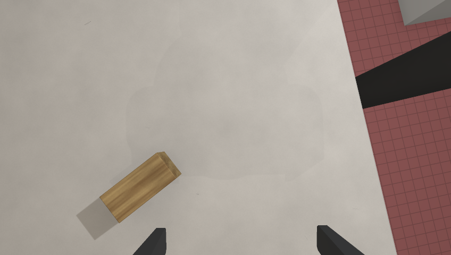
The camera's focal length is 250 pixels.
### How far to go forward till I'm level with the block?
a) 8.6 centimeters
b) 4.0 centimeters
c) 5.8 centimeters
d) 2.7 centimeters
c

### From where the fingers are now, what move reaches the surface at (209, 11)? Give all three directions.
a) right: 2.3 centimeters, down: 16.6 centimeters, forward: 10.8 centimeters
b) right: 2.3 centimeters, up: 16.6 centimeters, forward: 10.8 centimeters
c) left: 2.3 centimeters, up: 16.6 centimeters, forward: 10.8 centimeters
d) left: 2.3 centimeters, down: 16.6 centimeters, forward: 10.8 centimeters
c

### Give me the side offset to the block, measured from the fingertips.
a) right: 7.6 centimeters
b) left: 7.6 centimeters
b

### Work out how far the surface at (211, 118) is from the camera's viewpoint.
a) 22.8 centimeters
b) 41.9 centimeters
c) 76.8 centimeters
a

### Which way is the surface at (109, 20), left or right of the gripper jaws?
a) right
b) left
b

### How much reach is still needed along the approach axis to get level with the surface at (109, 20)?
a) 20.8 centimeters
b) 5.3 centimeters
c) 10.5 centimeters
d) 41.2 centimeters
c

